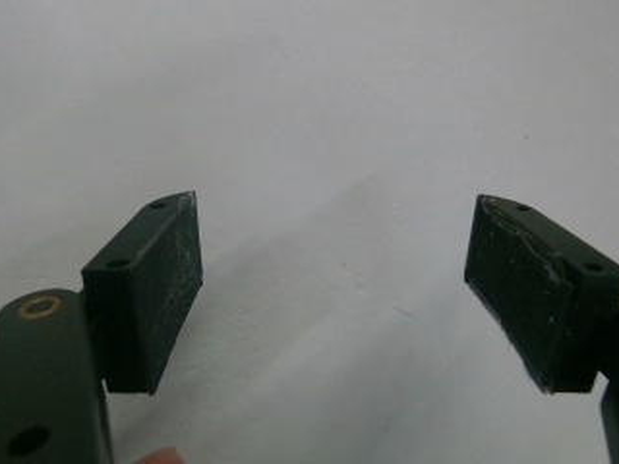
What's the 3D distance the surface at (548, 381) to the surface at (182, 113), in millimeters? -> 129 mm
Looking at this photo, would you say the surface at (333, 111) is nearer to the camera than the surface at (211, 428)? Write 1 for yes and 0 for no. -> 0
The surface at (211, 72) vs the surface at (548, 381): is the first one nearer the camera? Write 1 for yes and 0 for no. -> 0
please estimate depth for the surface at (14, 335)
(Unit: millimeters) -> 63 mm
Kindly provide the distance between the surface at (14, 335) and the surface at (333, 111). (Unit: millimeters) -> 124 mm
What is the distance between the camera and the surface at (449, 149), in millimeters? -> 163 mm
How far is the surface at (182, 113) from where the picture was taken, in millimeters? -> 142 mm
